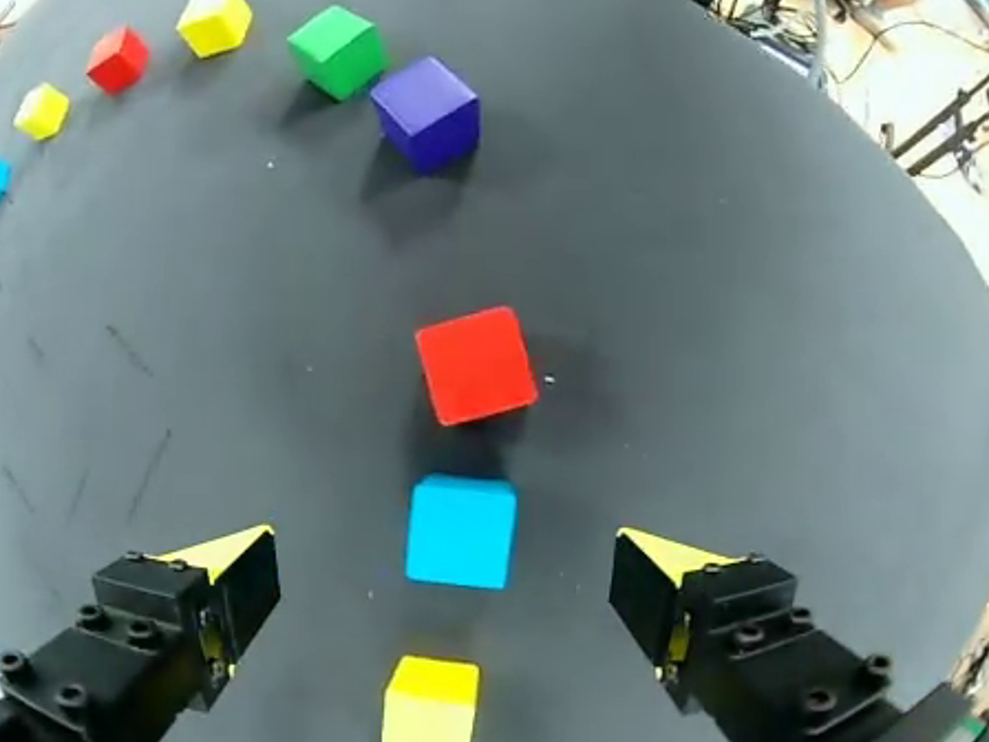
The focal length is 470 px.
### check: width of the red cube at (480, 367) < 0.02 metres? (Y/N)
N

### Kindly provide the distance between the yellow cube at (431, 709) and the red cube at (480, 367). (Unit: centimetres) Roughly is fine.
I'd say 12 centimetres.

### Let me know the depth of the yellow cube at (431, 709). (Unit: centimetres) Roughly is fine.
About 12 centimetres.

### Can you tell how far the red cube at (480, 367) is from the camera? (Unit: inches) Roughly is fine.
Its depth is about 5 inches.

